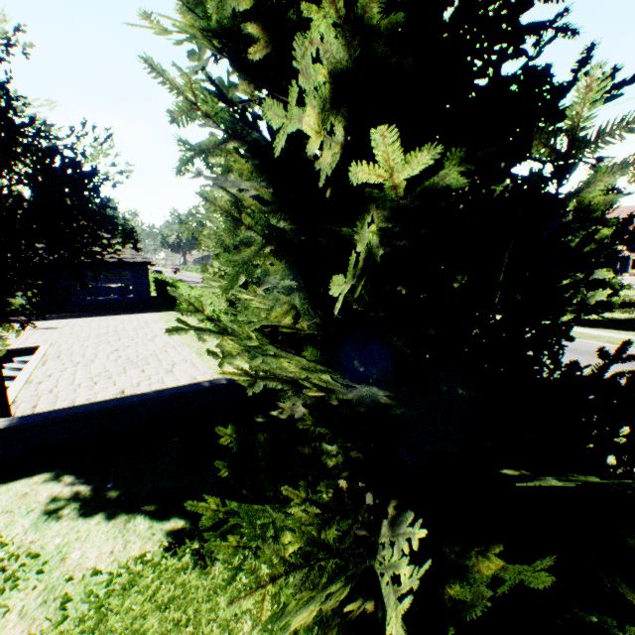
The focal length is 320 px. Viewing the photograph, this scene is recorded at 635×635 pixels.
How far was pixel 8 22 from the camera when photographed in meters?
5.74

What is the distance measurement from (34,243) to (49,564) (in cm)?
529

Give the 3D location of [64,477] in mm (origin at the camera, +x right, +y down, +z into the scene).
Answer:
(-4231, 2685, 5320)

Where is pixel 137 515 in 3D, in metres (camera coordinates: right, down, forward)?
(-2.58, 2.83, 4.54)

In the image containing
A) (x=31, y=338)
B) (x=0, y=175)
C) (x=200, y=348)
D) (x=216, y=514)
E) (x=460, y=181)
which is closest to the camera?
(x=460, y=181)

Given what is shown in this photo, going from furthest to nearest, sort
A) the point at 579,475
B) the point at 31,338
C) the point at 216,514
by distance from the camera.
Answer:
the point at 31,338 > the point at 216,514 > the point at 579,475

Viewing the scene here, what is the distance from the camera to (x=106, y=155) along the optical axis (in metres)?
6.19

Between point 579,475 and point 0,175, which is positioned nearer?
point 579,475

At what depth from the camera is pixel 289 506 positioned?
216 centimetres

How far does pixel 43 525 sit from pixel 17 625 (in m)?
1.44

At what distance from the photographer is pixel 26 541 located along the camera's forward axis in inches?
162

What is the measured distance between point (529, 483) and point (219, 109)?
2895mm

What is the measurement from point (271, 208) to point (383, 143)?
4.20 feet

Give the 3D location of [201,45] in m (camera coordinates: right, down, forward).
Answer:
(-1.18, -2.77, 3.23)

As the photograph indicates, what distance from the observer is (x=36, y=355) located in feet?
39.2

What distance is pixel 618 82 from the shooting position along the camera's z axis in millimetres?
1964

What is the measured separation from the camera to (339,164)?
3.32 meters

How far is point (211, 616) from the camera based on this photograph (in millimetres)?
3246

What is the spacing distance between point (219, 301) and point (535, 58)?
7.98 meters

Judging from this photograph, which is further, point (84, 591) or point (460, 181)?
point (84, 591)

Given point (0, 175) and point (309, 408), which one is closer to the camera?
point (309, 408)

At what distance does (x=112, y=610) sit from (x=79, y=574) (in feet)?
2.49

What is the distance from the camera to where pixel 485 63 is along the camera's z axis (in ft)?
7.09
